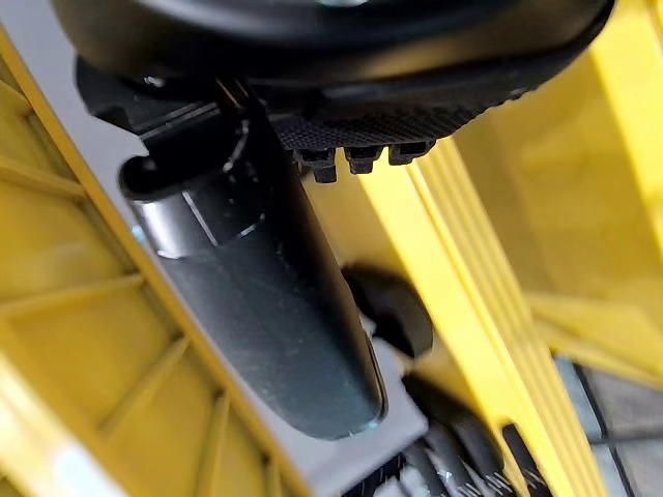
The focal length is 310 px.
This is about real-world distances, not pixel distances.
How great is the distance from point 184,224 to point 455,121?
5.6cm

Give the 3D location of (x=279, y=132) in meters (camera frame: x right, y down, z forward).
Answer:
(-0.011, -0.026, 0.064)

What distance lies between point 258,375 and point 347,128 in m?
0.059

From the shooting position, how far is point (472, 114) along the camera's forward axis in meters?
0.062

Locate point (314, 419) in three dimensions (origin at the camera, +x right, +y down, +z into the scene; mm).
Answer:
(-5, 44, 85)

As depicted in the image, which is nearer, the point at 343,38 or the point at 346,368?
the point at 343,38

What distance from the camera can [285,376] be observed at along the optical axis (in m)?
0.073

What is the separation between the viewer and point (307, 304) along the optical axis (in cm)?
6.5

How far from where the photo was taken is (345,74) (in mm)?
47

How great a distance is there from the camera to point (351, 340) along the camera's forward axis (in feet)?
0.248

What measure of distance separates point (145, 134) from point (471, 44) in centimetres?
5.1

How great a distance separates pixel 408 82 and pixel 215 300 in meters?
0.050

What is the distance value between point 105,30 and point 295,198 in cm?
3.6

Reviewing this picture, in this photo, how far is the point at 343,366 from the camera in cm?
7.6

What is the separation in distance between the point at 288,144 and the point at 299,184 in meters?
0.015

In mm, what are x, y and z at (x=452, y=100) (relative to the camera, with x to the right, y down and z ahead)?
(20, -27, 53)

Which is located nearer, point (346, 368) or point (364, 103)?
point (364, 103)

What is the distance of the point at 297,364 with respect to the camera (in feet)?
0.236

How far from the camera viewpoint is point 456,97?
2.05 inches

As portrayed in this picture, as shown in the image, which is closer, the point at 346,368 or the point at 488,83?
the point at 488,83

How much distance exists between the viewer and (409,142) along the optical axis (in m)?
0.078
